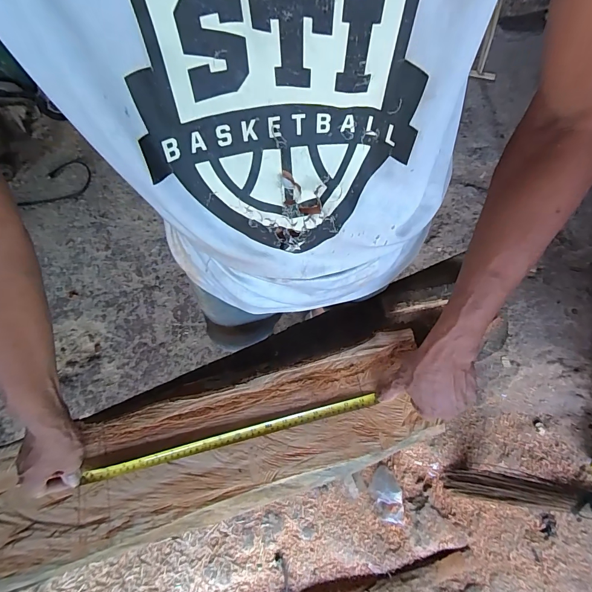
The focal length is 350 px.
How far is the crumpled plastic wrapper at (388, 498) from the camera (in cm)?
114.7
